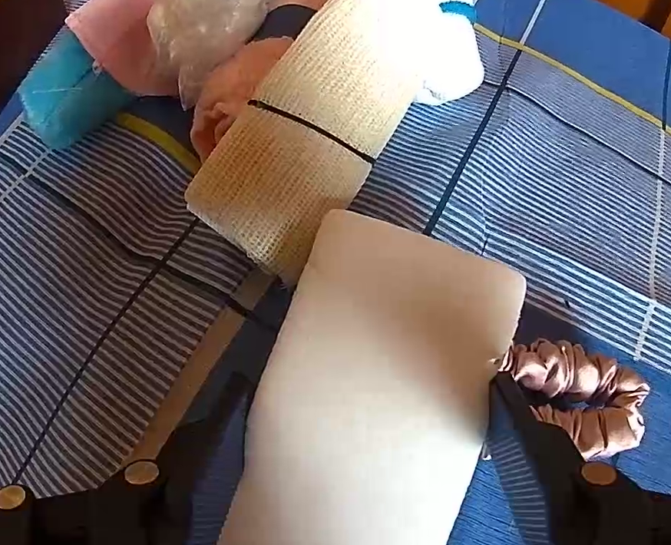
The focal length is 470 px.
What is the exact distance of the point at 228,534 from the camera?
0.106 meters

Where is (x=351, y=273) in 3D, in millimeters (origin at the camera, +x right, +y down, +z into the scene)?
(4, 0, 119)

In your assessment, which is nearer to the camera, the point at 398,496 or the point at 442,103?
the point at 398,496

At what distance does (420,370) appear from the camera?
11.2 cm

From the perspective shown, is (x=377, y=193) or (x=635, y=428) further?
(x=377, y=193)

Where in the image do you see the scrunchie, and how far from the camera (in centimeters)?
(579, 394), 12.7 centimeters

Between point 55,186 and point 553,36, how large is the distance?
0.277m

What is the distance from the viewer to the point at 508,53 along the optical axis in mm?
224

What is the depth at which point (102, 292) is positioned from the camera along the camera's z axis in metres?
0.153

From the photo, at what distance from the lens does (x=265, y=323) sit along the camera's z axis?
0.147m

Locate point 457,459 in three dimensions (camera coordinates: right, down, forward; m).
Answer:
(0.029, 0.046, 0.106)

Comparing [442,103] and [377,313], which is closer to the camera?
[377,313]

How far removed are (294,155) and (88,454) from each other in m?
0.111

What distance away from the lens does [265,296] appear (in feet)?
0.496

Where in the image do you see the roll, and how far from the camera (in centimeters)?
(302, 133), 12.8 centimeters

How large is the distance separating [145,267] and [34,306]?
0.048 metres

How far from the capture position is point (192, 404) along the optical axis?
0.439 feet

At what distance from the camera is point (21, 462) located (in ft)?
0.403

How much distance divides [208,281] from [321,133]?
2.43 inches

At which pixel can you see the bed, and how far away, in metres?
[648, 179], 0.190 metres
